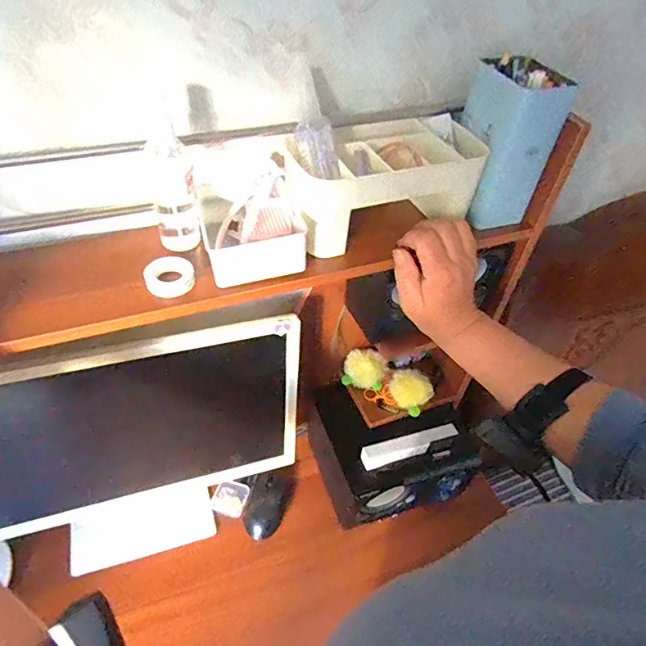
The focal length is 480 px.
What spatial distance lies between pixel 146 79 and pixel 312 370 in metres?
0.480

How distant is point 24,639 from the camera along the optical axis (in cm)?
29.8

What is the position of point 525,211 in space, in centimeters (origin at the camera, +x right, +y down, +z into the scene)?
(23.0, -12.5, 55.9)

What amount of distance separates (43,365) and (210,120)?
303mm

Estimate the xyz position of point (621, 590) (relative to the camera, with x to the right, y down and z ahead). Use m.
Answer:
(0.142, 0.128, 0.221)

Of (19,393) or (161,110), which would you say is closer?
(161,110)

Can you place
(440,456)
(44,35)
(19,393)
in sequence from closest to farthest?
(44,35)
(19,393)
(440,456)

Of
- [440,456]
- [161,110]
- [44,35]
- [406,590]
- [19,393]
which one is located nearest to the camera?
[406,590]

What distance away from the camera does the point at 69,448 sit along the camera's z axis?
2.194ft

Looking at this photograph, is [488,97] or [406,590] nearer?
[406,590]

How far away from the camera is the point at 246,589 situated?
70.3 centimetres

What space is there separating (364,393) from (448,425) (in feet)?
0.458

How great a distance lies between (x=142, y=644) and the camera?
621 mm

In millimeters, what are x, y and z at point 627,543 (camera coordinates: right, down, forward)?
(163, 119, 251)

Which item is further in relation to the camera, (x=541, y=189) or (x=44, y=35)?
(x=541, y=189)

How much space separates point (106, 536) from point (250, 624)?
0.269 meters

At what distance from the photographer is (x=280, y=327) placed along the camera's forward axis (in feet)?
1.882

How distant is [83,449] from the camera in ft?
2.222

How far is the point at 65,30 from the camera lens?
0.393 metres

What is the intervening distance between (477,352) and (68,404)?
0.554 m

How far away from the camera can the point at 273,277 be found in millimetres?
462

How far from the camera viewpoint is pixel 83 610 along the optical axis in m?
0.307

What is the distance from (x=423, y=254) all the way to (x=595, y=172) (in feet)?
1.791
